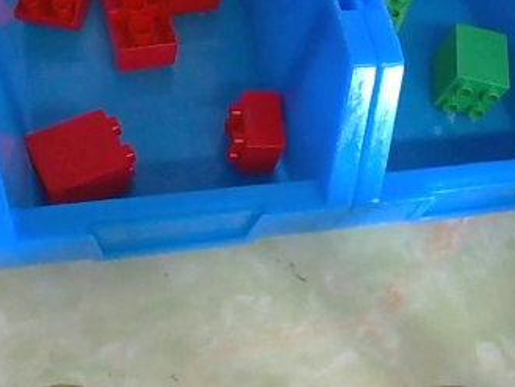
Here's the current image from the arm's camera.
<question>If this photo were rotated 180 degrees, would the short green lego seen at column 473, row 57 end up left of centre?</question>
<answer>yes</answer>
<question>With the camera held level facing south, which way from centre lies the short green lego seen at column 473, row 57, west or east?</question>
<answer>west</answer>
